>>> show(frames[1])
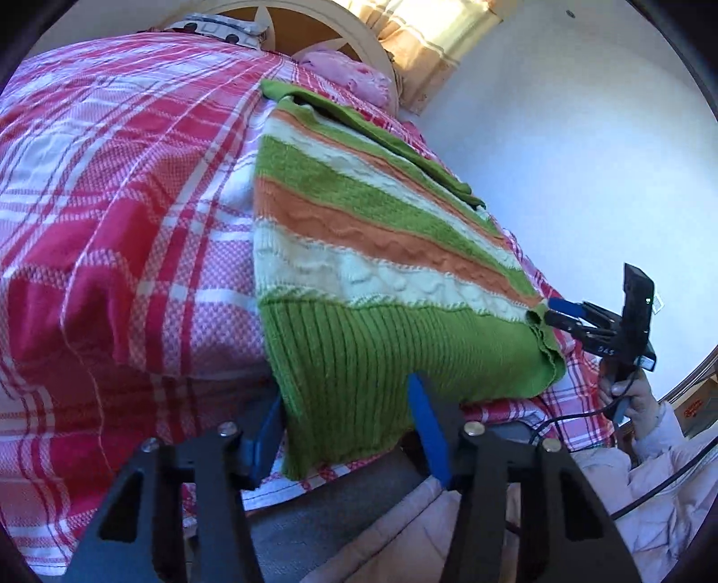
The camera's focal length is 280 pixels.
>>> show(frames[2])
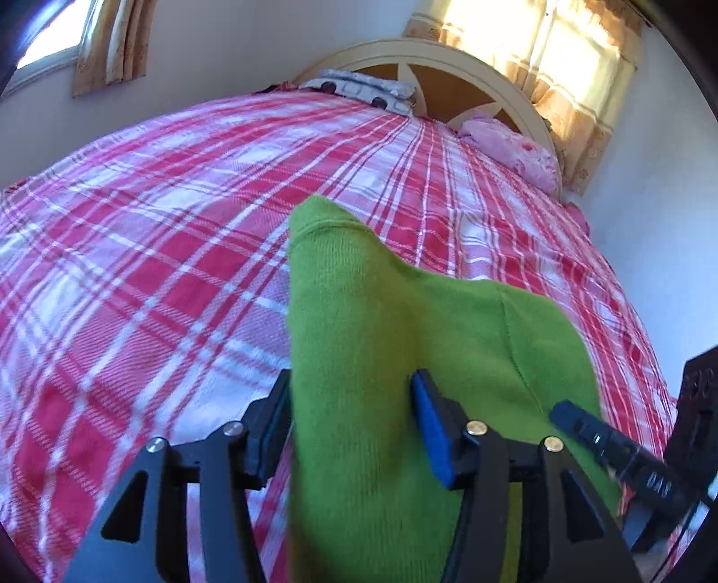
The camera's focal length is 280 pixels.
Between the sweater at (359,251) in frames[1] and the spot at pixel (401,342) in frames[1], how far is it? 5.6 centimetres
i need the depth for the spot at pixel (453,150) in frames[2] 78.9 centimetres
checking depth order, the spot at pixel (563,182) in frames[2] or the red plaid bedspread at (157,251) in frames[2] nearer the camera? the red plaid bedspread at (157,251) in frames[2]
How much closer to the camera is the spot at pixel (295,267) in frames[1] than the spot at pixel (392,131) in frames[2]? 56.7 centimetres
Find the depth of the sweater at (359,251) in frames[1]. 15.0 centimetres
